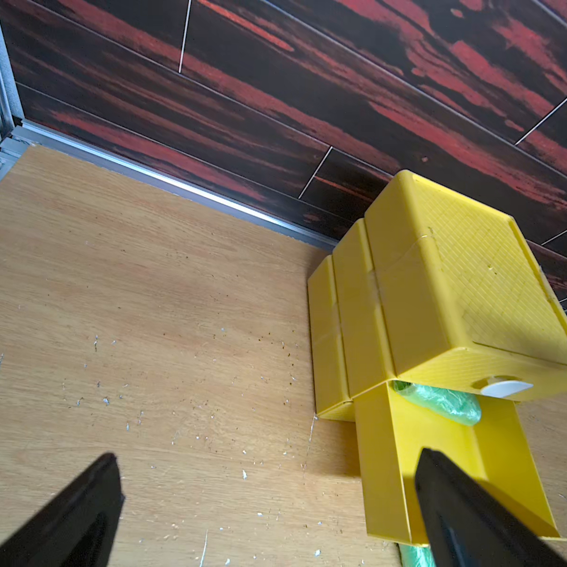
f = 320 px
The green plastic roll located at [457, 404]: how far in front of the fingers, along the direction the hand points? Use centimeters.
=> That'd be 20.5 centimeters.
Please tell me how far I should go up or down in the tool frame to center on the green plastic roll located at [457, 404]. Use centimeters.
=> Go 18.8 centimeters down.
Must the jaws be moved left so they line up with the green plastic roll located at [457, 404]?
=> Nope.
